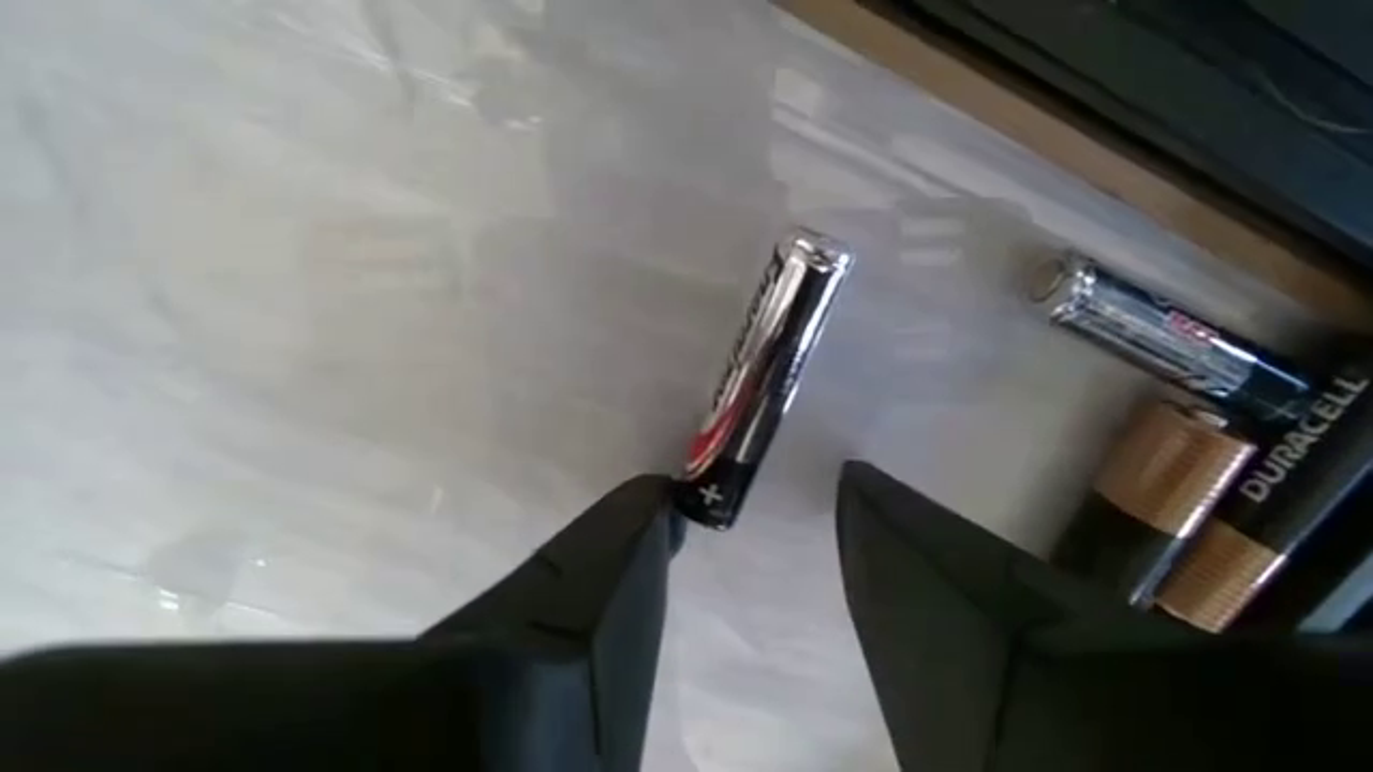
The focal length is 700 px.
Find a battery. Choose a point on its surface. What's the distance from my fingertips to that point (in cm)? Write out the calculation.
Where the fingertips would meet: at (755, 505), depth ≈ 10.9 cm
Battery: at (812, 260), depth ≈ 8.7 cm
Ahead = object depth - fingertip depth = 8.7 - 10.9 = -2.2 cm
Right of the fingertips ≈ 0.5 cm
Down from the fingertips ≈ -3.4 cm
Straight-line distance = √(ahead² + right² + down²) = √((-2.2)² + 0.5² + (-3.4)²) = 4.1 cm
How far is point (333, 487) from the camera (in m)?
0.10
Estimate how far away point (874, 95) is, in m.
0.08
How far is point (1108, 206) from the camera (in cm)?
8.5
